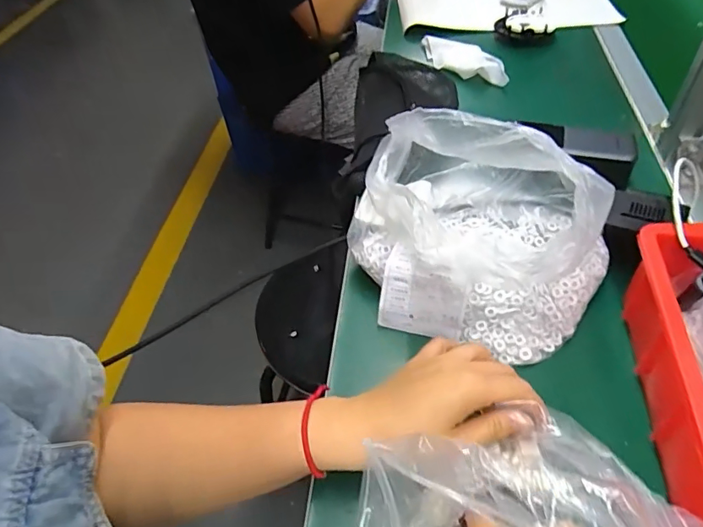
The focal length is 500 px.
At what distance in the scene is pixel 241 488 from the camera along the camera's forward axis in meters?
0.36

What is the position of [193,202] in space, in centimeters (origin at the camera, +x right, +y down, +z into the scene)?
(-53.9, -20.9, 170.5)

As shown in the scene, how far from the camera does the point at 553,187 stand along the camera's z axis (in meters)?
0.46

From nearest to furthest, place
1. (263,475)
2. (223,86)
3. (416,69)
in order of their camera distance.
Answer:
(263,475) → (416,69) → (223,86)

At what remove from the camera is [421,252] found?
0.38 metres

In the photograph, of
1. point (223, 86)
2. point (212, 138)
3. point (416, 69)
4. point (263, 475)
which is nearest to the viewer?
point (263, 475)

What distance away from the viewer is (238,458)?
36.0 centimetres

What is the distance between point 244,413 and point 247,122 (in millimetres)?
1361

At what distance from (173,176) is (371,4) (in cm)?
93.3

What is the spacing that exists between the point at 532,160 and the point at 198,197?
1486 millimetres

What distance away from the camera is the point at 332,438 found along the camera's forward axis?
1.114 feet

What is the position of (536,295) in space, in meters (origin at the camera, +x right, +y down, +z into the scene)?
(0.155, 0.027, 0.418)

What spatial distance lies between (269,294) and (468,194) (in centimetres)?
54.9

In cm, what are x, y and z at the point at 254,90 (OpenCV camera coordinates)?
(-28.3, -50.5, 145.9)

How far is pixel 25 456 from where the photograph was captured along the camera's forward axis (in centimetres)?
24.8

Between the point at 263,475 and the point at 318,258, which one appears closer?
the point at 263,475

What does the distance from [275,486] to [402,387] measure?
0.397 feet

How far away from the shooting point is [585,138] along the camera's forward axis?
0.54 metres

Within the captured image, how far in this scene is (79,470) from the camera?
11.09 inches

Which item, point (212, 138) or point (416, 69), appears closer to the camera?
point (416, 69)

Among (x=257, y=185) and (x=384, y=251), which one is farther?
(x=257, y=185)

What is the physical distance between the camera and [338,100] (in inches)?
42.92

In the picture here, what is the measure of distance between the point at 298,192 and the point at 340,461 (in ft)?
4.02
